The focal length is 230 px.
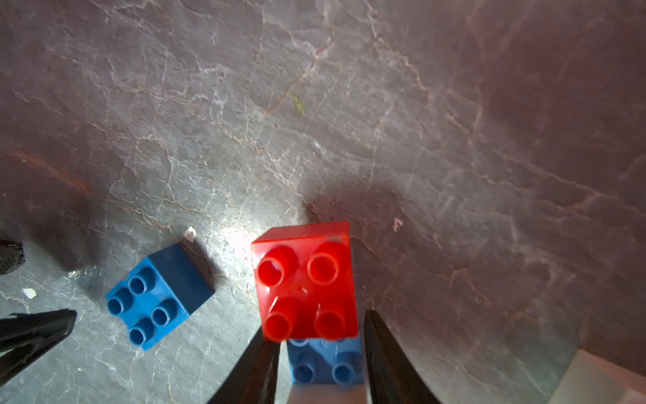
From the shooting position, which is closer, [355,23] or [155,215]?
[355,23]

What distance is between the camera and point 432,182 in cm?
9.9

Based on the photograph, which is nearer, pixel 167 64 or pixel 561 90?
pixel 561 90

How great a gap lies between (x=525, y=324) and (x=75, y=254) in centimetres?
23.4

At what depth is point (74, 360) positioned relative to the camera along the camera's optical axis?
0.138 m

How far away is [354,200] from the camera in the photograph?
105mm

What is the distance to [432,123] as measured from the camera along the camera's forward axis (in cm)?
9.7

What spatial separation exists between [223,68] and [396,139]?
8.6 centimetres

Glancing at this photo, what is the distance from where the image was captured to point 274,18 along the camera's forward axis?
101mm

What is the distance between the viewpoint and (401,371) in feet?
0.209

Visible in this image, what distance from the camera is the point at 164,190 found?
118 mm

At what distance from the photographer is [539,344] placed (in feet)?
0.329

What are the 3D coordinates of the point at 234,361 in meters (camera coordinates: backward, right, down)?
(-0.123, -0.046, 0.082)

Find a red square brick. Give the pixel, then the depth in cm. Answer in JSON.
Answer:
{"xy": [303, 280], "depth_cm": 7.3}

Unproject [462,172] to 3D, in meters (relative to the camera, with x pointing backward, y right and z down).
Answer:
(-0.097, 0.061, -0.010)

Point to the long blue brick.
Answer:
(325, 364)

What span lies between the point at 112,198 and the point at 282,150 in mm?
98

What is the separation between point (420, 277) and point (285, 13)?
12.6cm
